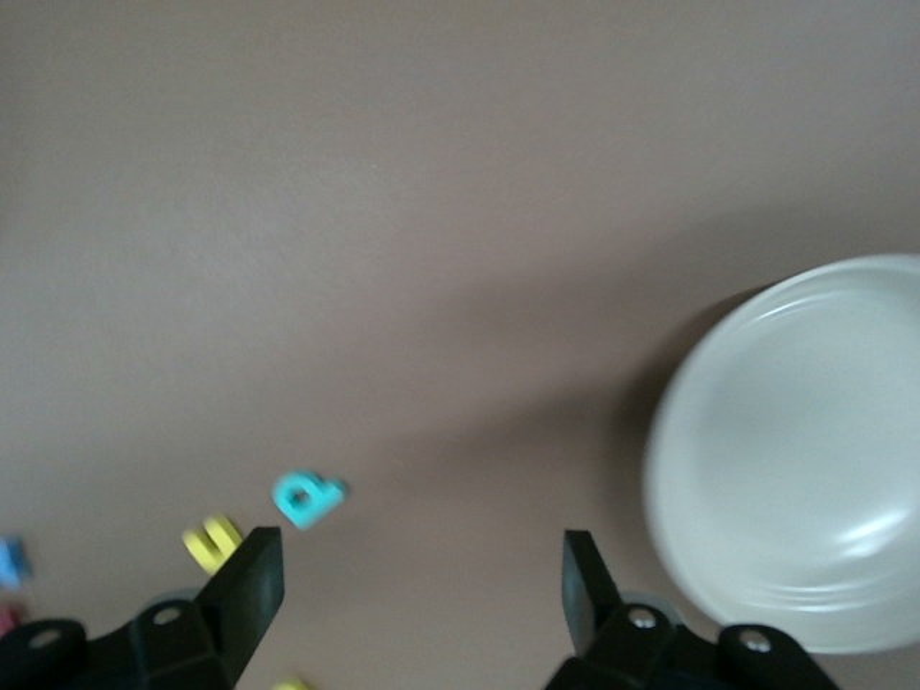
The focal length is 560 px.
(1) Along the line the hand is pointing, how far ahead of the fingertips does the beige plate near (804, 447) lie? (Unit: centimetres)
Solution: 11.8 centimetres
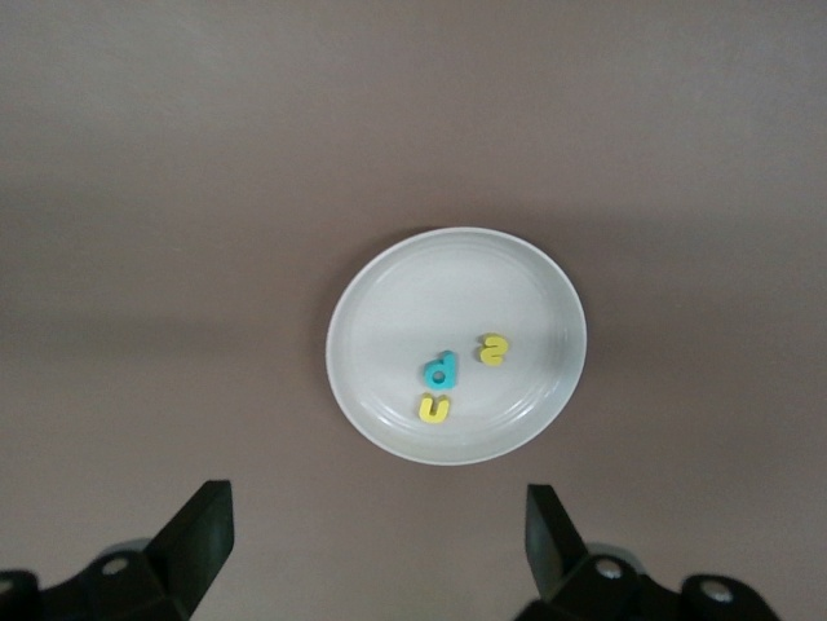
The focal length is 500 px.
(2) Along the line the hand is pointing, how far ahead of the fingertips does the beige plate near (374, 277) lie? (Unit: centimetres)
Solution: 20.8 centimetres
